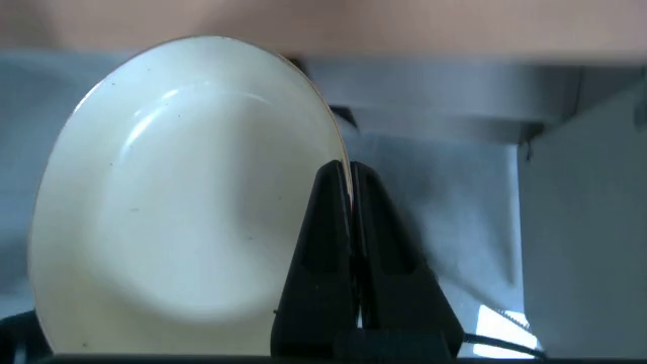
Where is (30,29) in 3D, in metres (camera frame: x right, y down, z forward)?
(-0.303, -0.156, 0.342)

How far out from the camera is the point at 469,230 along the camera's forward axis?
872mm

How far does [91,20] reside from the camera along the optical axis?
31.5cm

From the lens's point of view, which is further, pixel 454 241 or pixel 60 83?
pixel 454 241

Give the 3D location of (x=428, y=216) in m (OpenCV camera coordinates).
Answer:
(0.289, 0.100, 0.905)

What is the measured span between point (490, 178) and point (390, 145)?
0.892 feet

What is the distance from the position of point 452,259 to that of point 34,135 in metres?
0.941

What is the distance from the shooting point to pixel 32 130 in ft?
1.765

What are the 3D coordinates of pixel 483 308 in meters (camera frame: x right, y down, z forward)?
(0.431, 0.344, 0.879)

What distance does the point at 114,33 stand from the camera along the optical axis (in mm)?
306

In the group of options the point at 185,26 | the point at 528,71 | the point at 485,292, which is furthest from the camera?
the point at 485,292

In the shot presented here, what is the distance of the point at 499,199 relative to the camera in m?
0.843

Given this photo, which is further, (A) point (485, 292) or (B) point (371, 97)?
(A) point (485, 292)

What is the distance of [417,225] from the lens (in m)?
0.915

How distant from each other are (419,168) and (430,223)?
0.155m

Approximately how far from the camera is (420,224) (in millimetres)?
913

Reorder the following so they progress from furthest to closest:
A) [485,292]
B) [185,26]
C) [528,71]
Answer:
[485,292] > [528,71] > [185,26]

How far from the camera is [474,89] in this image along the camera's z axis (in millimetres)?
524

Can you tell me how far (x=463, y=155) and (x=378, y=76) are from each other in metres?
0.419

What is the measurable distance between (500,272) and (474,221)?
14.6 cm

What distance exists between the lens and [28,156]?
542 millimetres

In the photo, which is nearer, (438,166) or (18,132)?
(18,132)

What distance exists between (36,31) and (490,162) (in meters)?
0.893
